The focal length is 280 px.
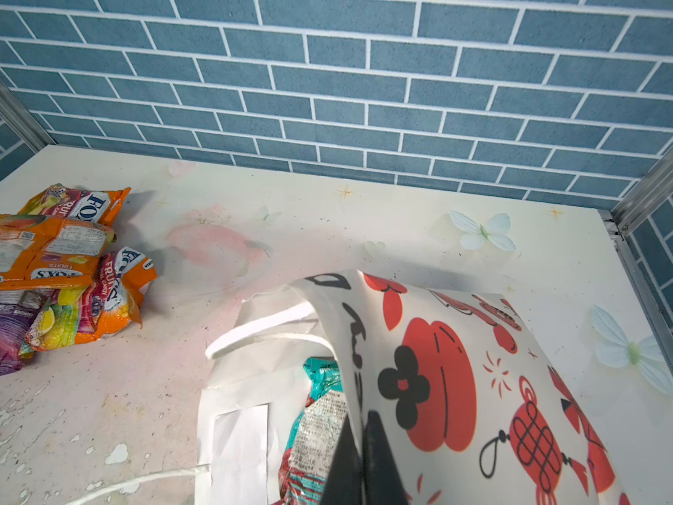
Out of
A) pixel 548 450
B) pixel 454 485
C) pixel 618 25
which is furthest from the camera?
pixel 618 25

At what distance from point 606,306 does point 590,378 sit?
117 mm

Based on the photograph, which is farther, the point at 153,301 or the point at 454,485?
the point at 153,301

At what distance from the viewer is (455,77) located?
0.408m

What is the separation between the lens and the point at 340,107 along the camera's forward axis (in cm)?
48.2

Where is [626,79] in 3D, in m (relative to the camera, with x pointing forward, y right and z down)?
(0.361, 0.392, -0.219)

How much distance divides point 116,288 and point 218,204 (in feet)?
0.704

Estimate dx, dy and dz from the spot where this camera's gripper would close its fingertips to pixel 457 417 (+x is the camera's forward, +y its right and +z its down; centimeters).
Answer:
(1.5, 4.1, 0.7)

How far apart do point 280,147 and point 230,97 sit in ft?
0.359

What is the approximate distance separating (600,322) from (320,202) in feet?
1.516

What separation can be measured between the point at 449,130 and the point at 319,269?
1.000 ft

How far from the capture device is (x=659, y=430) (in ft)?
0.935

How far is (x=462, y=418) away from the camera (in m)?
0.107

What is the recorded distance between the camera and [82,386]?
360 millimetres

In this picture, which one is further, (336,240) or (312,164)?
(312,164)

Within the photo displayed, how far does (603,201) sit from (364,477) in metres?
0.666

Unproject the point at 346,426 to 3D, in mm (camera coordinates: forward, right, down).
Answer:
(83, 3, 49)

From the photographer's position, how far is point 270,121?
53.6 cm

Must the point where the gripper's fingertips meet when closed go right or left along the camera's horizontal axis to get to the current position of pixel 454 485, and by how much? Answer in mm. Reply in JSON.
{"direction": "right", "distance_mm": 34}

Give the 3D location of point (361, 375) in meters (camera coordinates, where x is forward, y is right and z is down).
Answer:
(0.092, 0.009, 0.038)

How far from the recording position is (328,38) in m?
0.415

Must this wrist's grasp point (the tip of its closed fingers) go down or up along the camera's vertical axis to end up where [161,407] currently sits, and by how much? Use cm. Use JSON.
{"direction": "down", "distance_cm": 11.4}

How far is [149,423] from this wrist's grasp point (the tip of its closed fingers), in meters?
0.344

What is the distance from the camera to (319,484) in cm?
17.8

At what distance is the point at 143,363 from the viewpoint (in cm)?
37.1

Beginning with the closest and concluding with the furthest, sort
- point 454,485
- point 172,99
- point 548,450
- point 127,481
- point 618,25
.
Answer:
1. point 454,485
2. point 548,450
3. point 127,481
4. point 618,25
5. point 172,99
